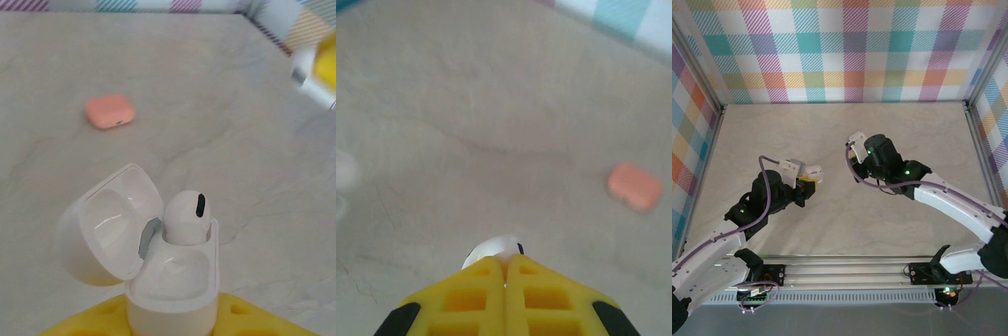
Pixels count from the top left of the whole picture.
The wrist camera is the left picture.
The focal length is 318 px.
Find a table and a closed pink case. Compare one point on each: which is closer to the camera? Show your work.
Table: pixel (6, 170), depth ≈ 31.8 cm
Closed pink case: pixel (110, 111), depth ≈ 39.0 cm
Comparison: 31.8 < 39.0
Closer to the camera: table
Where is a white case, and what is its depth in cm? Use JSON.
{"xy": [171, 311], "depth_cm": 6.1}
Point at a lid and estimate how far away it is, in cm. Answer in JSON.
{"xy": [105, 223], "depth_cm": 7.6}
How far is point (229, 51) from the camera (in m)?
0.630
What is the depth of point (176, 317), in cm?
6.1
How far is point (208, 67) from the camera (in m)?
0.566
